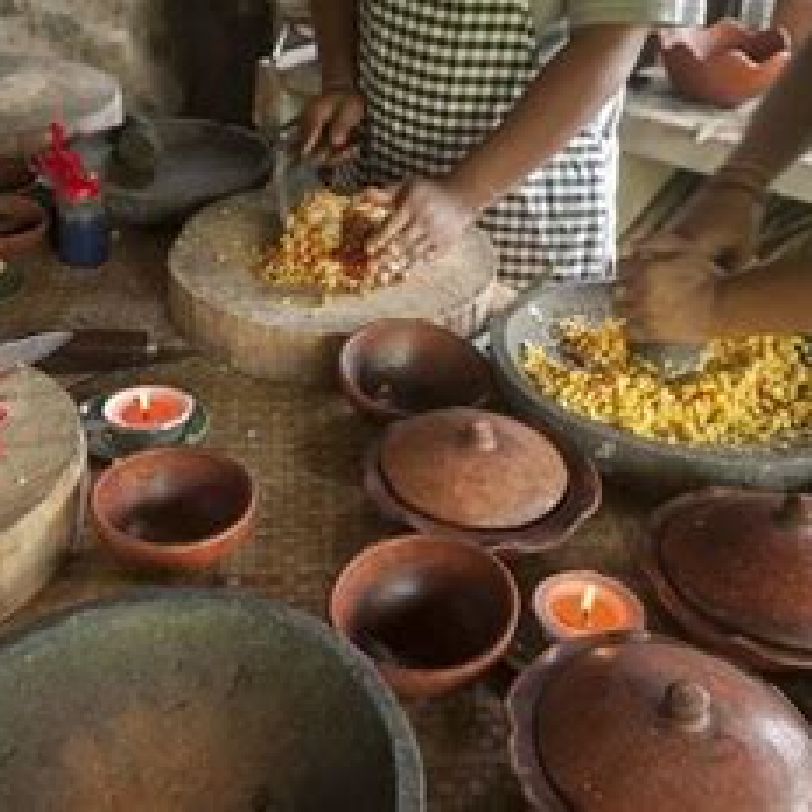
Could you tell me whether the terracotta bowl at <428, 610> would fit into a gap 7 centimeters wide?

no

For this image, determine the depth of the clay pot with lid at <778, 579>. Reply in plain English.

The estimated depth of the clay pot with lid at <778, 579> from the camera is 98.1 centimeters.

The terracotta bowl at <428, 610> — depth? Reply in plain English.

Looking through the camera, the terracotta bowl at <428, 610> is about 105.0 centimeters away.

How much distance separates the camera from the large clay plate at <659, 453>? Reply in plain English.

The image puts the large clay plate at <659, 453> at a depth of 116.2 centimeters.

